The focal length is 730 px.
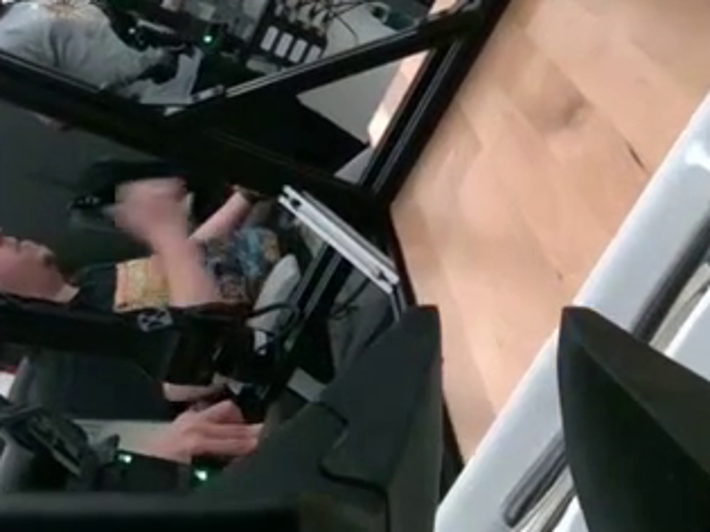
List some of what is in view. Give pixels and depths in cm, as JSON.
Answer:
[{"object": "knife handle", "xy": [688, 269], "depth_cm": 34.0}]

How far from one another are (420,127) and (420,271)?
6.30 inches

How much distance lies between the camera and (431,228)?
0.657m

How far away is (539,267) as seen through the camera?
483mm

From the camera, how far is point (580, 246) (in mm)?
448

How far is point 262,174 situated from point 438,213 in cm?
18.0

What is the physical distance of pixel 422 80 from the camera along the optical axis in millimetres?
735

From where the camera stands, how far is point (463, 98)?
2.239ft

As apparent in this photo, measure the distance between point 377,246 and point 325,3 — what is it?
5.148 ft

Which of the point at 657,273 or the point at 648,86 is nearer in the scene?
the point at 657,273

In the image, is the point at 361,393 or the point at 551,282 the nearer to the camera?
the point at 361,393

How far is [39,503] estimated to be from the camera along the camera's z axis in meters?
0.037

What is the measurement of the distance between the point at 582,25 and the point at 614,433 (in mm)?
502

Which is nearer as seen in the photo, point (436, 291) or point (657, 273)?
point (657, 273)

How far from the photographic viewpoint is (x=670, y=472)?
0.068 meters

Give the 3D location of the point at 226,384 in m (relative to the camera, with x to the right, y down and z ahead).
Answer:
(-0.149, 0.138, 0.900)

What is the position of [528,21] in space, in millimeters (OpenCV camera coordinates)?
(149, -210, 605)

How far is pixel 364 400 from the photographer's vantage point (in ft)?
0.240
